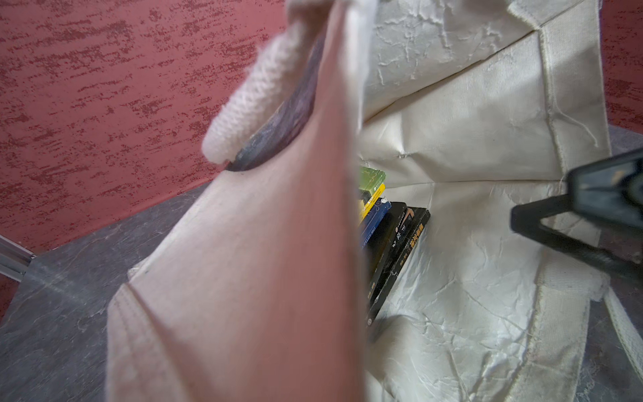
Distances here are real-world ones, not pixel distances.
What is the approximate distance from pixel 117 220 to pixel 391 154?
1.893ft

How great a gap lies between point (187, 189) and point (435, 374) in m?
0.544

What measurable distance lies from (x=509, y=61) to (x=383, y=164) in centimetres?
17.7

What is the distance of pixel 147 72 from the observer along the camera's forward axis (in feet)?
1.271

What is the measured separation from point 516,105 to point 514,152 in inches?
1.87

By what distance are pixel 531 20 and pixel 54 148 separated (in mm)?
656

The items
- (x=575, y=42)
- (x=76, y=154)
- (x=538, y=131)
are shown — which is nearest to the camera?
(x=575, y=42)

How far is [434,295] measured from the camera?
27.4 centimetres

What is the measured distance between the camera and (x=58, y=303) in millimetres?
364

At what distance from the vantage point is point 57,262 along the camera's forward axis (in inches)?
16.72

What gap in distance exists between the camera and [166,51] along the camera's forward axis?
15.09 inches

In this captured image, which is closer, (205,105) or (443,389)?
(443,389)

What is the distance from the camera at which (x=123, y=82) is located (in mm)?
381

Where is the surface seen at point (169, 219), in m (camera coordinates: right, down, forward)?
(-0.304, 0.038, 0.458)

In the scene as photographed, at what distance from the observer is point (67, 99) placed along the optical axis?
363 mm

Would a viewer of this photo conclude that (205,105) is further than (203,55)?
Yes

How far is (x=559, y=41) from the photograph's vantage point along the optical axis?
0.542 feet

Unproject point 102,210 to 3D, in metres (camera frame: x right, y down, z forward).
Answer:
(-0.462, 0.022, 0.480)

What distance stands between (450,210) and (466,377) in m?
0.170

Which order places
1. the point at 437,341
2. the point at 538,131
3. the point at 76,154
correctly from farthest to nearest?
the point at 76,154 > the point at 437,341 > the point at 538,131

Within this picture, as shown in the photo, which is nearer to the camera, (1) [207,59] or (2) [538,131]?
(2) [538,131]

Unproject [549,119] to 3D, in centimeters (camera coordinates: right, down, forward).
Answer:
(19.5, -6.4, 19.1)

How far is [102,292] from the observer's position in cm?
36.4
